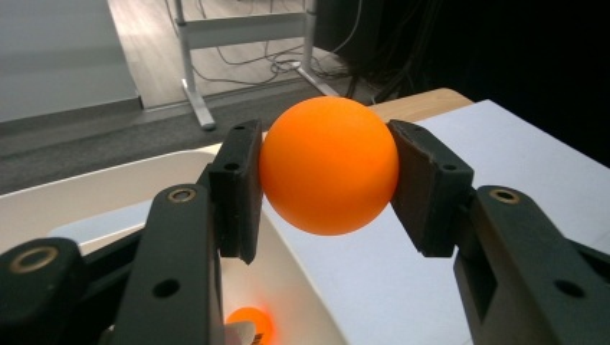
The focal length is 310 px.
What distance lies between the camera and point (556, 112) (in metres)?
1.175

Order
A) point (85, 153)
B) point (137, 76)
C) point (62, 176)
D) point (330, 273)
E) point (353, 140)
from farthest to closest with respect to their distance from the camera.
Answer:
point (137, 76)
point (85, 153)
point (62, 176)
point (330, 273)
point (353, 140)

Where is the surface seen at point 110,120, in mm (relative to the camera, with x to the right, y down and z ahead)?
(-995, -270, 1585)

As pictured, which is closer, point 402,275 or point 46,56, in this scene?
point 402,275

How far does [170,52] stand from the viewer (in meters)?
2.251

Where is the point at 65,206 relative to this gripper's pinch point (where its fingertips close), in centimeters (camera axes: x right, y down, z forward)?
(-16.8, 2.8, 10.4)

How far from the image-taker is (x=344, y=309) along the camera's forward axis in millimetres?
302

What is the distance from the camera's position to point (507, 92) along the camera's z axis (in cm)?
132.6

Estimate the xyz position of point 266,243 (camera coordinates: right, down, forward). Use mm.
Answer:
(-25, 47, 207)

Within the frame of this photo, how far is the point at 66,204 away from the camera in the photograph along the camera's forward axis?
0.694ft

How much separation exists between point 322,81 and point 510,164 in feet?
5.533

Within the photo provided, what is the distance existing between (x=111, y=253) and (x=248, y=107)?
5.962ft

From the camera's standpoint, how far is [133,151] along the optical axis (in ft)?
4.711

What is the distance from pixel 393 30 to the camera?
1715mm

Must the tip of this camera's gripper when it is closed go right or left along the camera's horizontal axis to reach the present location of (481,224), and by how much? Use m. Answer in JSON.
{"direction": "right", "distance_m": 0.036}

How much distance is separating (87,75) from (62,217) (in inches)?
62.57

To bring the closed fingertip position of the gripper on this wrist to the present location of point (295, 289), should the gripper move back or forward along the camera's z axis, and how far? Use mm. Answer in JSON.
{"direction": "forward", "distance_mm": 77}

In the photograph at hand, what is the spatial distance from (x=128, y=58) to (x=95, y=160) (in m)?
1.081

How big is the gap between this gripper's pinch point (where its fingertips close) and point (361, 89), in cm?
209.7

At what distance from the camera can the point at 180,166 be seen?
23.6 centimetres

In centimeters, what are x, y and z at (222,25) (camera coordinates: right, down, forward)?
(-43.7, -78.4, 164.7)

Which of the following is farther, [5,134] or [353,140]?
[5,134]

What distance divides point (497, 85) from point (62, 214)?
1579 mm

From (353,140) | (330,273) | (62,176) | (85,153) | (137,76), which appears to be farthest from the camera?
(137,76)

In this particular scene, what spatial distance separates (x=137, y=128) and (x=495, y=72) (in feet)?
5.575

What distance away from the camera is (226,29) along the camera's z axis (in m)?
1.673

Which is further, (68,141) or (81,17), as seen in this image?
(68,141)
